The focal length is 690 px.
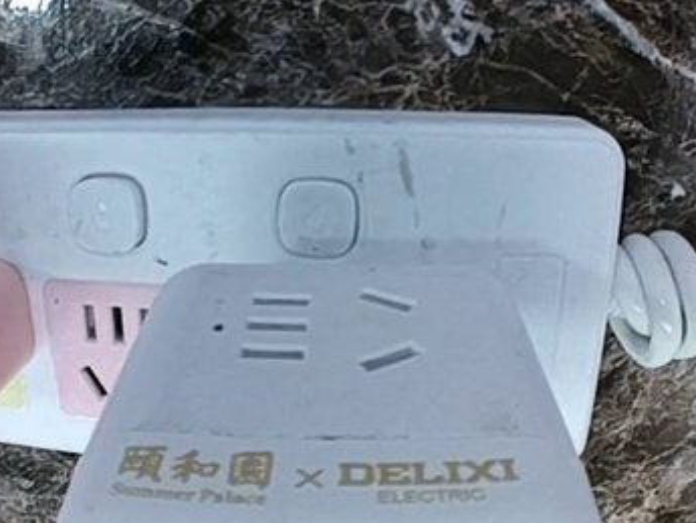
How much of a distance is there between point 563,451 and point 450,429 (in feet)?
0.041

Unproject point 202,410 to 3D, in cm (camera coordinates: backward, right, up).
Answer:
(-7.5, -1.6, -1.7)

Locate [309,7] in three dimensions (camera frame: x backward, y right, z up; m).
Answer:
(-0.148, -0.008, 0.057)

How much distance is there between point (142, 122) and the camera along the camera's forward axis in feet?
0.416

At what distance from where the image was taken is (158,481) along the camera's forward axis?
65mm

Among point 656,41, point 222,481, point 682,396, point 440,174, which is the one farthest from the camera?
point 682,396

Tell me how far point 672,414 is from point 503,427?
131 millimetres

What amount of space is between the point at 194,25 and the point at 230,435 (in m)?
0.108

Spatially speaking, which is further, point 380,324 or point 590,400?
point 590,400

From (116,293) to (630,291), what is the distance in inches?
4.22

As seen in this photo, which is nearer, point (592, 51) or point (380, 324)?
point (380, 324)

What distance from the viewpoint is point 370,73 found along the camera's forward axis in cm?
15.2

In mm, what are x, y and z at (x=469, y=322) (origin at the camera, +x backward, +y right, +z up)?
(-97, 17, -9)

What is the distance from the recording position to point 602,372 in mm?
174

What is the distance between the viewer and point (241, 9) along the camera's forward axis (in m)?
0.148

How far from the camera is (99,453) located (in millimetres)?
67

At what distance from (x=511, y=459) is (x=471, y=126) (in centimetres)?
7.3

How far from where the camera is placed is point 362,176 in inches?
5.02

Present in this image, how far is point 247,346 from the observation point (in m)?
0.089

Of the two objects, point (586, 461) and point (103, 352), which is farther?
point (586, 461)

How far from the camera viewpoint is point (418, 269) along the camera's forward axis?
0.370ft

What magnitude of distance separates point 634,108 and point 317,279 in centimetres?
9.4

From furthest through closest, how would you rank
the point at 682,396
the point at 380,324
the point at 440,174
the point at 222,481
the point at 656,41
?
the point at 682,396 > the point at 656,41 > the point at 440,174 > the point at 380,324 > the point at 222,481
